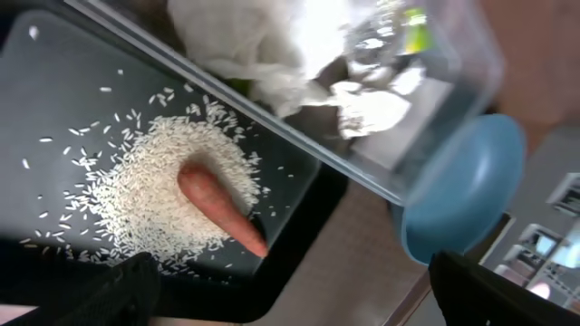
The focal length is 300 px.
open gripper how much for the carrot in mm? 24mm
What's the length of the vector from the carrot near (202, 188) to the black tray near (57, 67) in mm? 120mm
